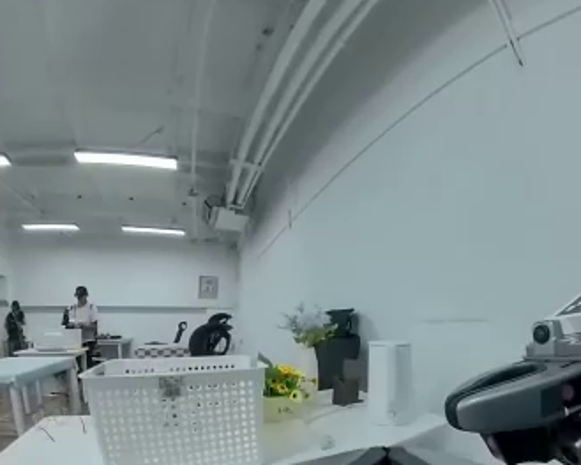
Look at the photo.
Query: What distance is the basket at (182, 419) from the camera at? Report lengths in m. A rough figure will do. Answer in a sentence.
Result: The camera is 0.4 m from the basket at (182, 419).
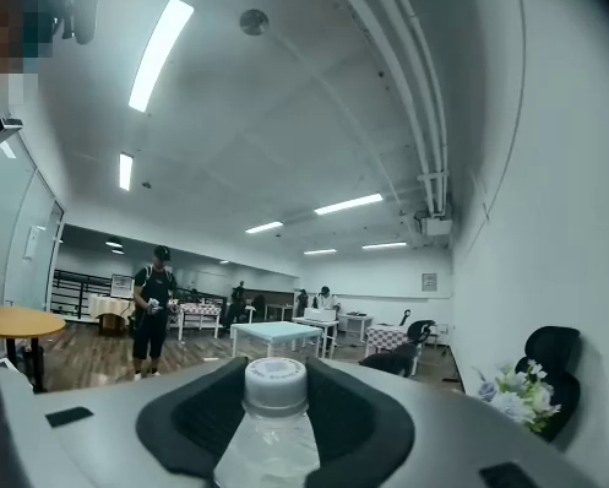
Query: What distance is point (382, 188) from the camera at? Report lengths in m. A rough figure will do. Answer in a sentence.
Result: The camera is 3.9 m from point (382, 188).
